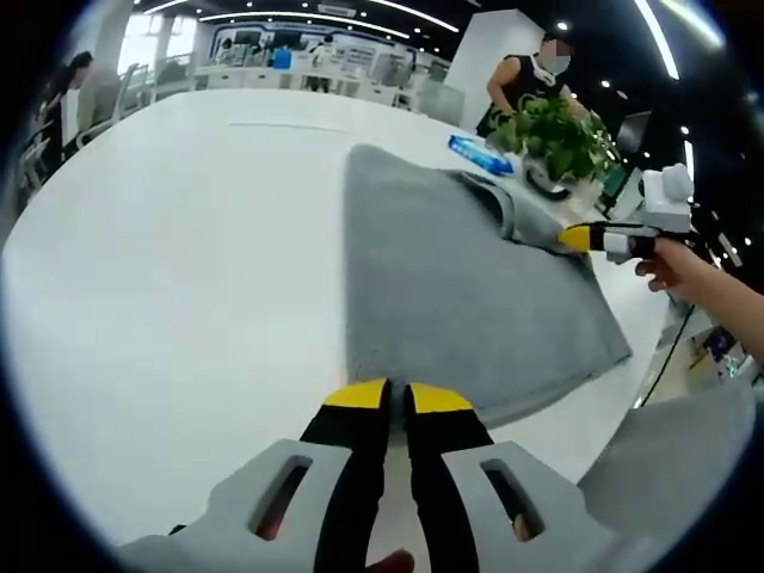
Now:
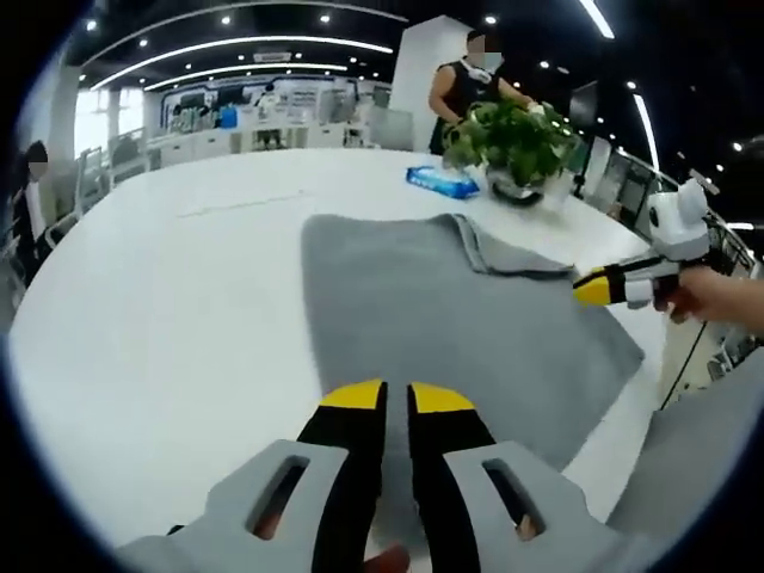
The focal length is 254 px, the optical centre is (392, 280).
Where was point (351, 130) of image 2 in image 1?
[401, 97]
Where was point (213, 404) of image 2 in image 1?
[233, 257]
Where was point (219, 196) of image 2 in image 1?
[269, 116]
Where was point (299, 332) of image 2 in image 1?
[331, 220]
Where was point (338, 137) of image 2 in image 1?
[387, 100]
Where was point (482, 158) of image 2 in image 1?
[523, 145]
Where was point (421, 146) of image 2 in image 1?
[469, 126]
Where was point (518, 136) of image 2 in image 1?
[562, 135]
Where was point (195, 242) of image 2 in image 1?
[243, 144]
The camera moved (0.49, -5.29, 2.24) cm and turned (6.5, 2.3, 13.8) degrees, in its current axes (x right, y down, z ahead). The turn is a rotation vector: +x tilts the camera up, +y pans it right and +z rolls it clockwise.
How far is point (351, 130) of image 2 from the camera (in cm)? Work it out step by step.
Match in image 1: (401, 97)
Lens distortion: too large to triangulate
Depth by eye: about 234.0 cm
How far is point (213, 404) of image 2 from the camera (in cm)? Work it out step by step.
Match in image 1: (233, 257)
Lens distortion: too large to triangulate
Depth by eye: about 11.9 cm
